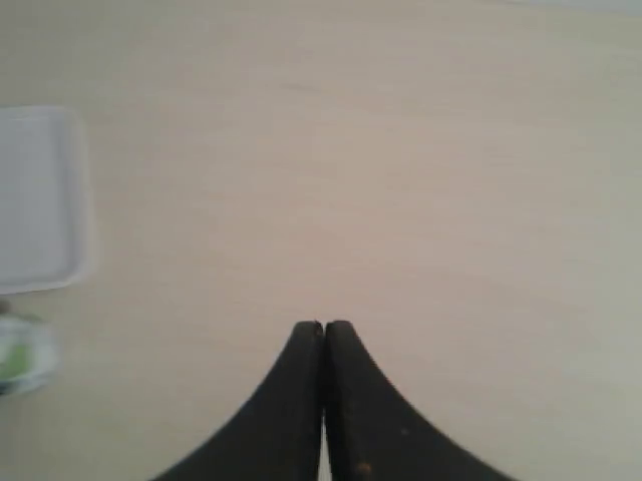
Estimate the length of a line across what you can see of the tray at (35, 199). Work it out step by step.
Actual size ≈ 19.3 cm
Edge pixels: (45, 106), (45, 289)
Size in the image = 289 - 106 = 183 px
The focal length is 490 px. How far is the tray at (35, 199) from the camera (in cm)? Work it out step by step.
Distance = focal length × actual size / size in the image = 490 × 19.3 / 183 = 51.7 cm
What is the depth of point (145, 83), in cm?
54.0
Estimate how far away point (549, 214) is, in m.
0.50
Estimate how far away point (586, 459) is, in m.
0.43
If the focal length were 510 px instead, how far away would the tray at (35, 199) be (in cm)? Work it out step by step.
Distance = focal length × actual size / size in the image = 510 × 19.3 / 183 = 53.8 cm
